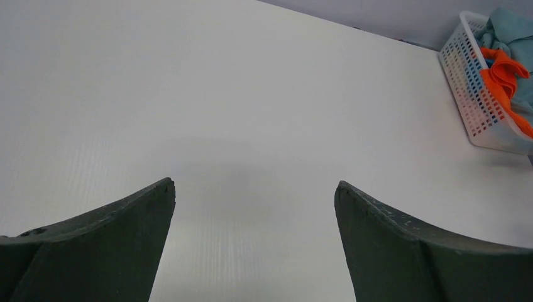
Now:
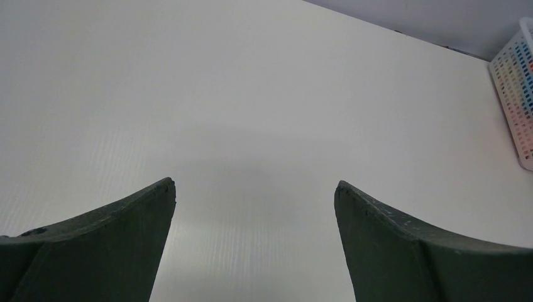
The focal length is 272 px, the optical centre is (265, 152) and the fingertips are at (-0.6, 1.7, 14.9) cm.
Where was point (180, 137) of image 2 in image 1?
[158, 145]
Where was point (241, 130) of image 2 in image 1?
[218, 134]
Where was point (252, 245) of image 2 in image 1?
[239, 244]
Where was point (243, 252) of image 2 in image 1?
[231, 252]
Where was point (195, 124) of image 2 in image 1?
[172, 132]
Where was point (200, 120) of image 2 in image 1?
[177, 127]
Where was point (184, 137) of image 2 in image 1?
[162, 145]
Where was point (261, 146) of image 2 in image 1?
[239, 148]
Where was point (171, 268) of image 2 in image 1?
[163, 269]
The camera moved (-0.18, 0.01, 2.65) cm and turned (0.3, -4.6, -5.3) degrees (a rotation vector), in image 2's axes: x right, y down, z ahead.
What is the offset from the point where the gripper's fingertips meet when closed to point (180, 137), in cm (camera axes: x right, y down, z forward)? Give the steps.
In image 1: (158, 145)
Lens distortion: small
Without the rotation = (158, 145) rotated by (-0.3, 4.6, 5.3) degrees = (183, 138)
Shift in x = 183 - 180 = 3 px, too small to triangulate
Estimated depth ≈ 35.5 cm
Right of the camera = (x - centre x) * depth / focal length = (180 - 265) * 35.5 / 272 = -11.1 cm
Down from the camera = (y - centre y) * depth / focal length = (137 - 152) * 35.5 / 272 = -2.0 cm
From the fingertips = (right, down, depth) - fingertips = (-11.1, -2.0, 35.5) - (-0.6, 1.7, 14.9) = (-10.5, -3.7, 20.6) cm
Is that point where the fingertips would close? no
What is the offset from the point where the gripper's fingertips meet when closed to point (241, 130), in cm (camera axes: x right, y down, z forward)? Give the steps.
In image 1: (218, 134)
Lens distortion: small
Without the rotation = (218, 134) rotated by (-0.3, 4.6, 5.3) degrees = (242, 132)
Shift in y = 132 - 130 = 2 px, too small to triangulate
Estimated depth ≈ 38.4 cm
Right of the camera = (x - centre x) * depth / focal length = (241 - 265) * 38.4 / 272 = -3.4 cm
Down from the camera = (y - centre y) * depth / focal length = (130 - 152) * 38.4 / 272 = -3.1 cm
From the fingertips = (right, down, depth) - fingertips = (-3.4, -3.1, 38.4) - (-0.6, 1.7, 14.9) = (-2.8, -4.8, 23.5) cm
Is that point where the fingertips would close? no
